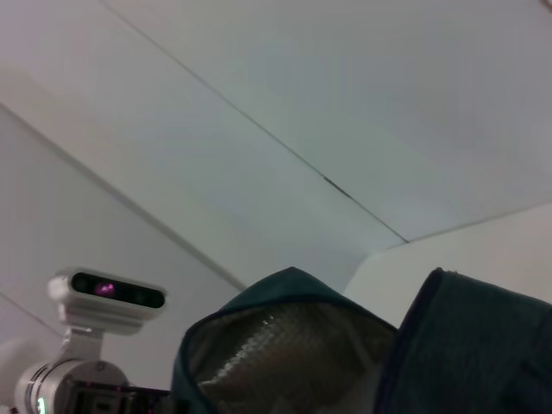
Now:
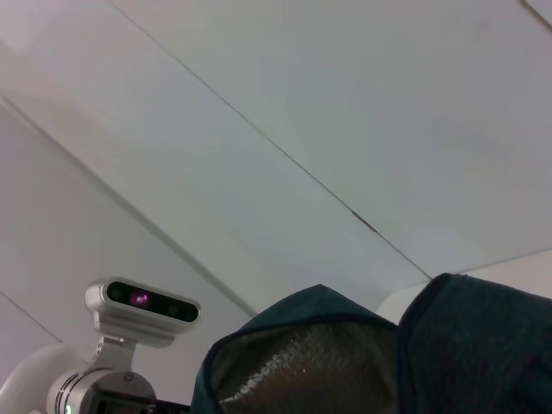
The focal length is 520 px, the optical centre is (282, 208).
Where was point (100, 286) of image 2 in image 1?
[64, 278]
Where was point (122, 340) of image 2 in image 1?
[89, 330]
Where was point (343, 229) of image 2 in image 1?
[318, 195]
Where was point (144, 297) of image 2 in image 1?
[109, 286]
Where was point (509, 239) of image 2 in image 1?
[484, 199]
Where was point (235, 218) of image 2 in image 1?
[207, 187]
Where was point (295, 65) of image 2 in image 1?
[258, 27]
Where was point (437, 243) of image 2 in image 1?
[412, 206]
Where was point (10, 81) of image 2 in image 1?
out of view
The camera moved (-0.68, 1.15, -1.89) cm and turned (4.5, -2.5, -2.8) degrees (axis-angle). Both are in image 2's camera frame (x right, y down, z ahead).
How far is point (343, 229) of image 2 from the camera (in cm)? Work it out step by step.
Same point in image 1: (318, 195)
Lens distortion: small
Corrected for the turn = (318, 195) rotated by (-4.5, 2.5, 2.8) degrees = (341, 238)
Shift in y = 238 - 229 = 9 px, too small to triangulate
Depth ≈ 70.0 cm
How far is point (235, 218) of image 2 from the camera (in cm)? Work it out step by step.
Same point in image 1: (207, 187)
Lens distortion: small
Corrected for the turn = (207, 187) rotated by (-4.5, 2.5, 2.8) degrees = (230, 225)
Shift in y = 225 - 218 = 7 px, too small to triangulate
Depth ≈ 88.7 cm
